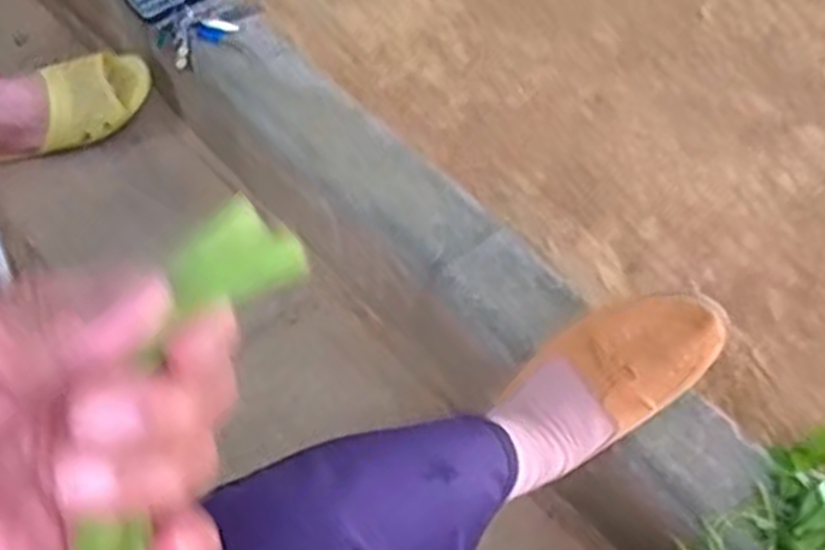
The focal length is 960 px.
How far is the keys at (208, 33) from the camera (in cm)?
107.5
